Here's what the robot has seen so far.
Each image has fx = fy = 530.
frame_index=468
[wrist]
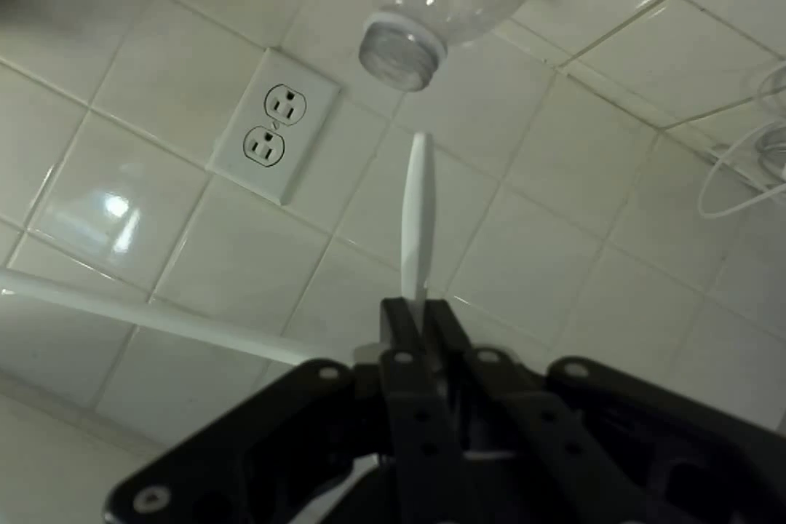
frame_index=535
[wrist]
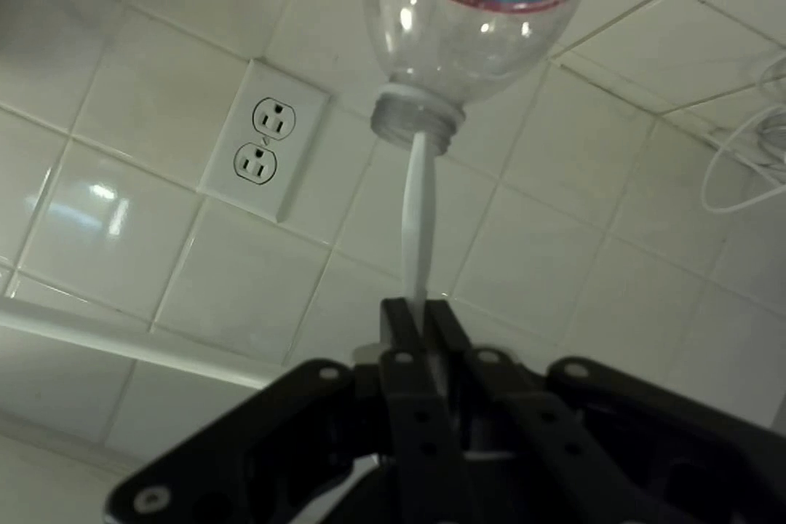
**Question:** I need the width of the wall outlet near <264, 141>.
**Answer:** 70 millimeters

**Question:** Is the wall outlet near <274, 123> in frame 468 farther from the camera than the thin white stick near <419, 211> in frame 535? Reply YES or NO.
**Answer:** YES

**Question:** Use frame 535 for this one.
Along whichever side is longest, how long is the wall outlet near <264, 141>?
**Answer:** 112 millimeters

